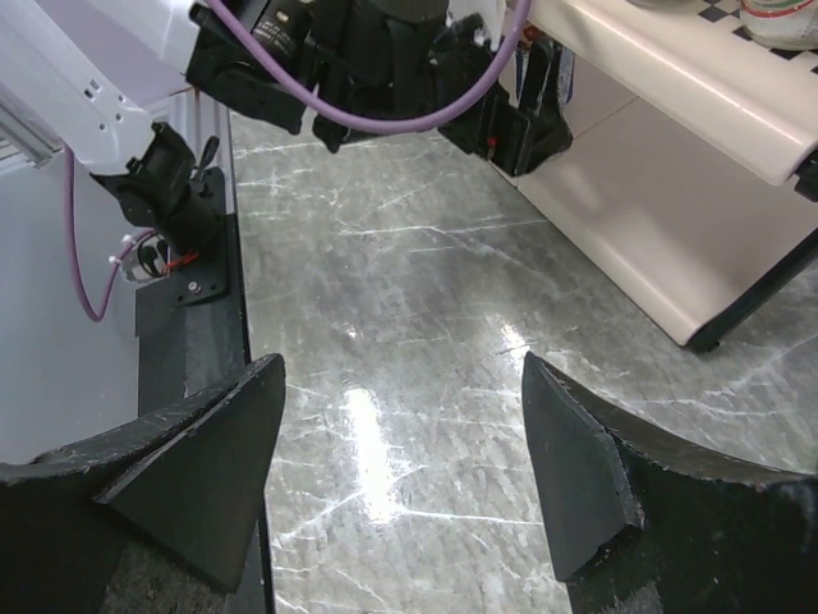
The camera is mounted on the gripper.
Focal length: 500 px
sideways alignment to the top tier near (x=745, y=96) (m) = right by 0.171
